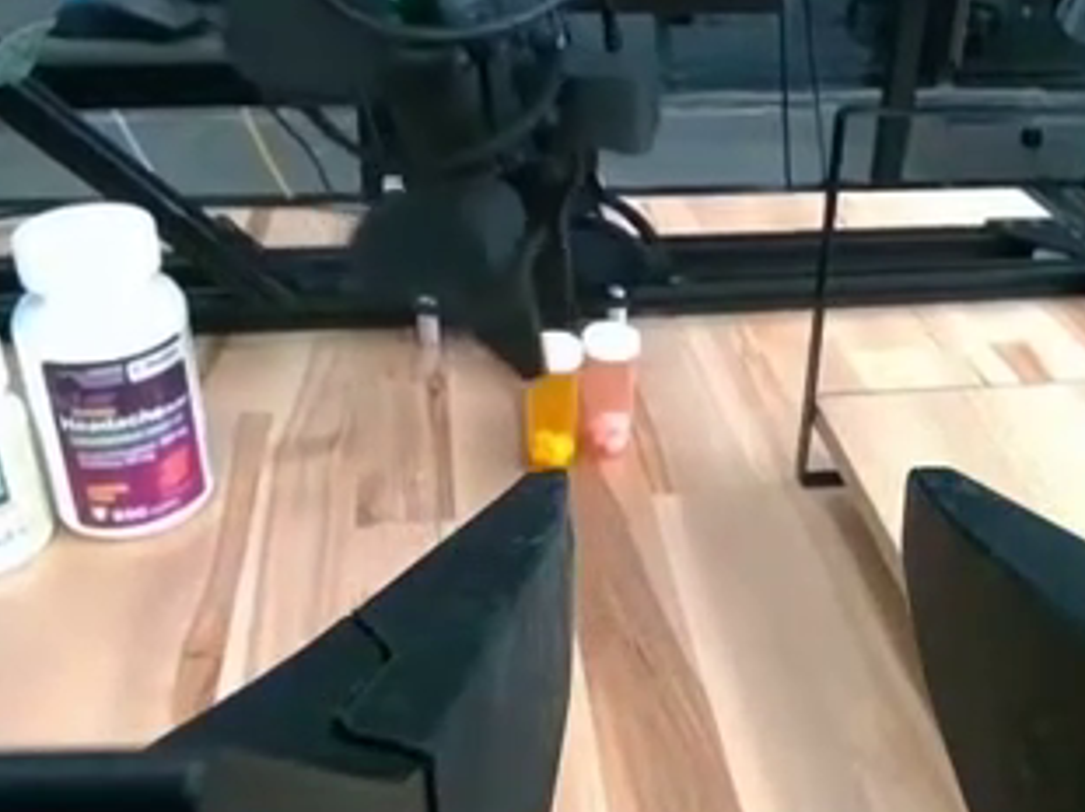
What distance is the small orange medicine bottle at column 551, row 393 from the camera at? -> 52.2cm
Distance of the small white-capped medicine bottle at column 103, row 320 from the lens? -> 42.9cm
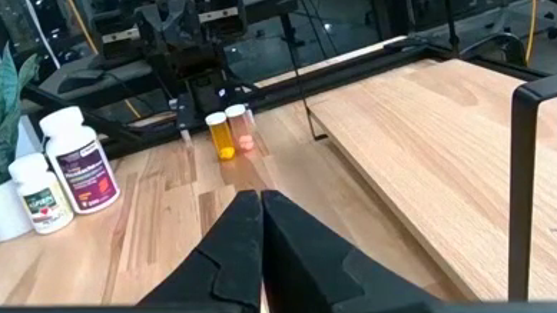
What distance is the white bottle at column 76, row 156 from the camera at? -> 56.5cm
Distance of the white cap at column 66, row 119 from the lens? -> 56.8cm
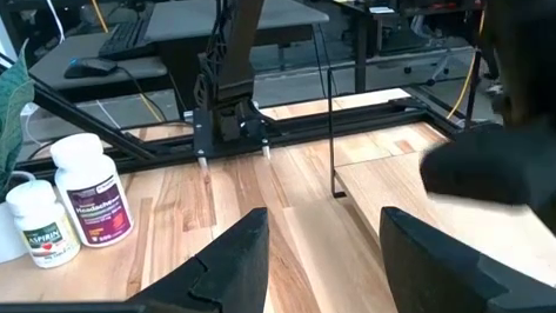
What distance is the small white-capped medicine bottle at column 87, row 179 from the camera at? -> 42.1cm
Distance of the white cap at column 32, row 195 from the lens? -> 40.9cm
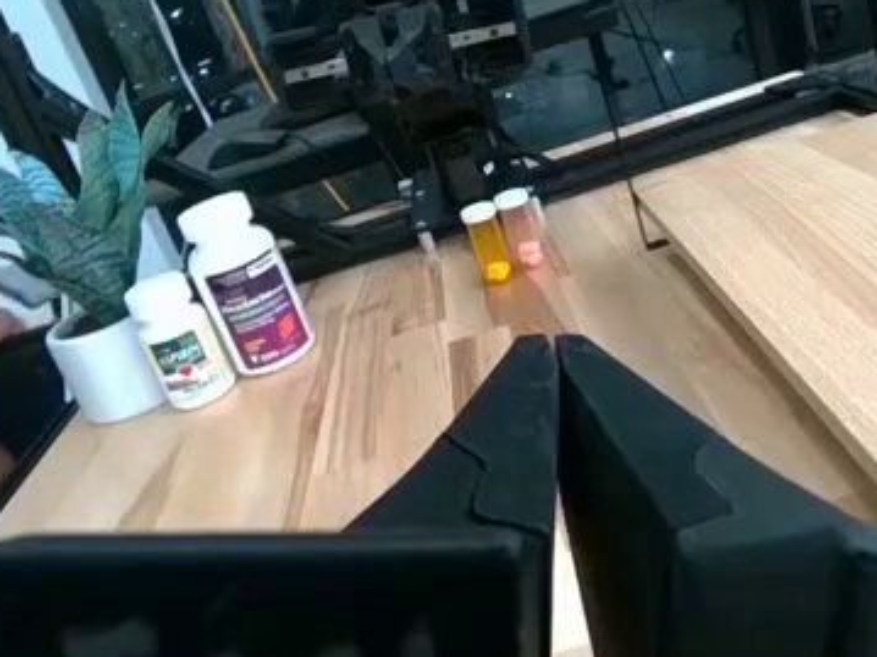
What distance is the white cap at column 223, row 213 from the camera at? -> 56.8cm
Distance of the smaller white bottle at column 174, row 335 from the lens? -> 55.7cm
